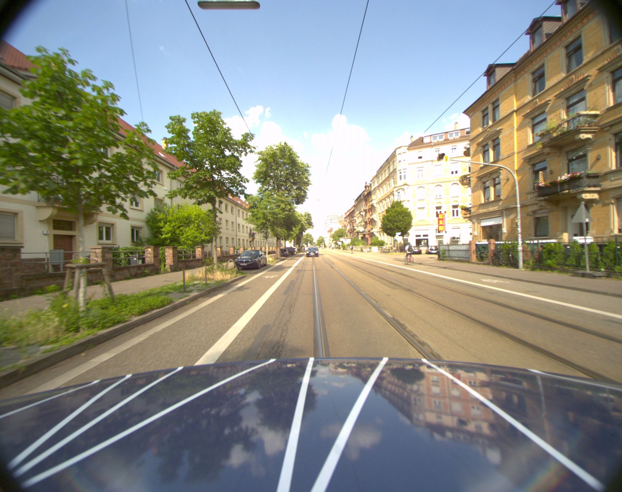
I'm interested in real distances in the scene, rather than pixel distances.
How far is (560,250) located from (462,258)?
243 inches

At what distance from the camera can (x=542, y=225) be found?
58.2ft

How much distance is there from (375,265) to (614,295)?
478 inches

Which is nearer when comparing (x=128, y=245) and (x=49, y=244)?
(x=49, y=244)

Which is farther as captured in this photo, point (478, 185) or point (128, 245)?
point (478, 185)

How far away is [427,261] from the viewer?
70.0 ft

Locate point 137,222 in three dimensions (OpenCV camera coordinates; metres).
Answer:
(-14.85, -2.16, 18.56)

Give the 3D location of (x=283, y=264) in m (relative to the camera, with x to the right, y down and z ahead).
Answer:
(-2.77, 1.56, 20.67)

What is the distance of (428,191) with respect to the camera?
39.9 m

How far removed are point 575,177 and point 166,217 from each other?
96.8 ft

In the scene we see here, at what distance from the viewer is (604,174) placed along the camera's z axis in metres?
12.7

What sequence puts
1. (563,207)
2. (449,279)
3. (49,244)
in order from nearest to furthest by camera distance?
(449,279), (49,244), (563,207)

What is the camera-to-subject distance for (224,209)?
37.0m

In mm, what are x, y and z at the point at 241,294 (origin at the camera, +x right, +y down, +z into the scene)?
(-2661, 1709, 8189)

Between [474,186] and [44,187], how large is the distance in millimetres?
29339

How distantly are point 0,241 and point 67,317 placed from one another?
40.1 ft

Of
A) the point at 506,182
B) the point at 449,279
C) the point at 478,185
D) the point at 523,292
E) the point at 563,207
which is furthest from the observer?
the point at 478,185

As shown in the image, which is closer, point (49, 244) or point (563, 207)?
point (49, 244)

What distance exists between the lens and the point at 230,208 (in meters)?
39.7

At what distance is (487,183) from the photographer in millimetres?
21779

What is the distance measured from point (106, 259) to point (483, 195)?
1151 inches

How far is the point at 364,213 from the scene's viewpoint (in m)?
70.9

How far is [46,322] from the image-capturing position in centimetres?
408
